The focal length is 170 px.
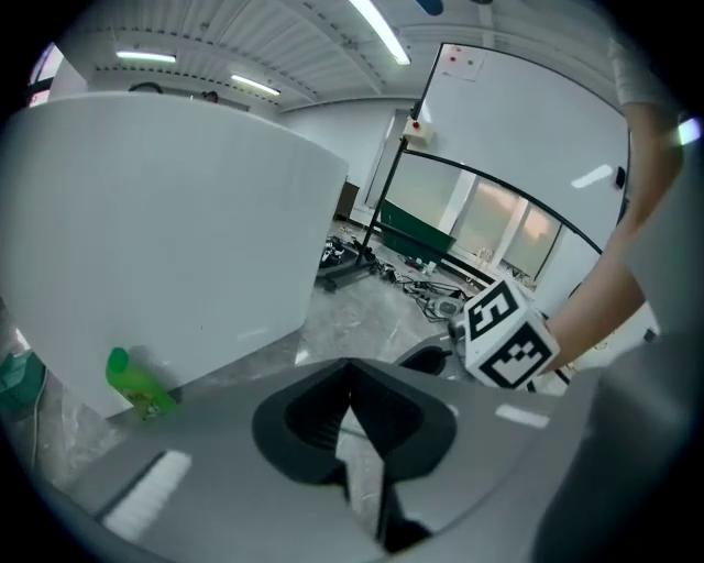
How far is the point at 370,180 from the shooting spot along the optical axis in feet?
9.580

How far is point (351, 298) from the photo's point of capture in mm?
898

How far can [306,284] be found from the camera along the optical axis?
518 mm

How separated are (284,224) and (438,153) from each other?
2.624ft

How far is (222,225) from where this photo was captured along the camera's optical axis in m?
0.238

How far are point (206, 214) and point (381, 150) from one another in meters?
3.523

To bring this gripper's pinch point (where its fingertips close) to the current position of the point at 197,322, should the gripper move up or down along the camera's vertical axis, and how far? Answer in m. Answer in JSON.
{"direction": "down", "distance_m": 0.029}

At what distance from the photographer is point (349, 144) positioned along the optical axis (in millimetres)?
2879

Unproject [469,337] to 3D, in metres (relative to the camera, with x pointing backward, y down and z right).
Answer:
(-0.136, 0.052, 0.114)

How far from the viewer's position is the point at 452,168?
2.134 metres

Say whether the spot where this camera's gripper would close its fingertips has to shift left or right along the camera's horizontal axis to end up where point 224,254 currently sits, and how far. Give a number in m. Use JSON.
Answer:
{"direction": "left", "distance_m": 0.242}

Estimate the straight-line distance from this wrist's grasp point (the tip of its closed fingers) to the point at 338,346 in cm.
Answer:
52.0

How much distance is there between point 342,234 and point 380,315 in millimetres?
1576

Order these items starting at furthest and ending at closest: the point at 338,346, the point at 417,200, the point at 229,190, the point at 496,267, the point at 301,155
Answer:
the point at 417,200
the point at 496,267
the point at 338,346
the point at 301,155
the point at 229,190

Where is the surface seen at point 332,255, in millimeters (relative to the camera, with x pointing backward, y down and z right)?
(-1074, -178, -116)

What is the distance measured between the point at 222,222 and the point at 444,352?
39.3 cm

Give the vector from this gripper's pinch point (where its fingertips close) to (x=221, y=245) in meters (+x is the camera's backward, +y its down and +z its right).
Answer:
(-0.143, -0.120, -0.240)

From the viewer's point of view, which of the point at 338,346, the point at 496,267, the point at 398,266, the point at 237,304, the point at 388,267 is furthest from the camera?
the point at 496,267

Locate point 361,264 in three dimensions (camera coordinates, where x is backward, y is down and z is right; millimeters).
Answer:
(-1151, -128, 76)

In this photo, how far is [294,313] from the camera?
1.765 ft

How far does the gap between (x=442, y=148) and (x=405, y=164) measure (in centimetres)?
246.6

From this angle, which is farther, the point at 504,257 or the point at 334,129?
the point at 334,129

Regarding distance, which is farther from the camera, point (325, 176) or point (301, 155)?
point (325, 176)

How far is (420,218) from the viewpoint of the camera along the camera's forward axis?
2602 millimetres

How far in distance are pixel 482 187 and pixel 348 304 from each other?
2780 mm

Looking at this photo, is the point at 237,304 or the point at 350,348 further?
the point at 350,348

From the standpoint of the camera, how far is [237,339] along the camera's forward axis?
0.376m
